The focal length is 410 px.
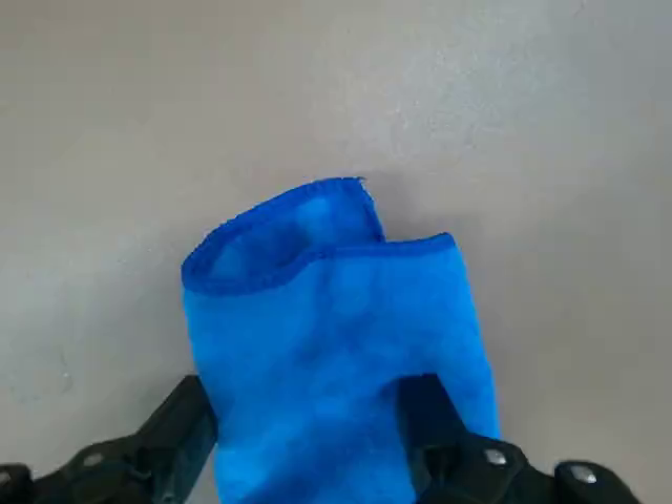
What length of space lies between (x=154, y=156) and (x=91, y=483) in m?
0.126

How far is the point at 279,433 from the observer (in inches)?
5.43

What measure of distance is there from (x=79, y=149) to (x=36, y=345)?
0.090 metres

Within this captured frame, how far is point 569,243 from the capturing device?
17.0 cm

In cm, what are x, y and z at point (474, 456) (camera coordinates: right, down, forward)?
(3.0, 4.4, 8.8)

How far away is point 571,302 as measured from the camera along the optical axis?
0.174 m

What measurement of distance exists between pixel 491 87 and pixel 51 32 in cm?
17.7

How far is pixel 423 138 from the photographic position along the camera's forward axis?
0.165 meters

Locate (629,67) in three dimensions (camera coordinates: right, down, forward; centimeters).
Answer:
(11.5, -7.5, 15.9)

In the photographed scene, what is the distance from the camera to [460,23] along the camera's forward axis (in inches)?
6.22

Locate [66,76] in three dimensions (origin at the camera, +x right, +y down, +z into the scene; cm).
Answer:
(-11.1, -7.3, 16.3)

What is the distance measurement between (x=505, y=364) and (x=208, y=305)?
129 mm

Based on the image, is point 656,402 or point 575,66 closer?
point 575,66

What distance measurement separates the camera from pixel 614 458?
184 mm

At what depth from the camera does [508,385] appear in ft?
0.590

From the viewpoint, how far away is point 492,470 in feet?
0.274

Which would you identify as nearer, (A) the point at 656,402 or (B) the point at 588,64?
(B) the point at 588,64

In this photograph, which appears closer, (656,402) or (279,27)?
(279,27)

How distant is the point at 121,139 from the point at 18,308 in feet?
0.292

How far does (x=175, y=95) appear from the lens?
16.4cm

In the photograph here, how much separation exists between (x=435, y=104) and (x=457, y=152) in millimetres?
21
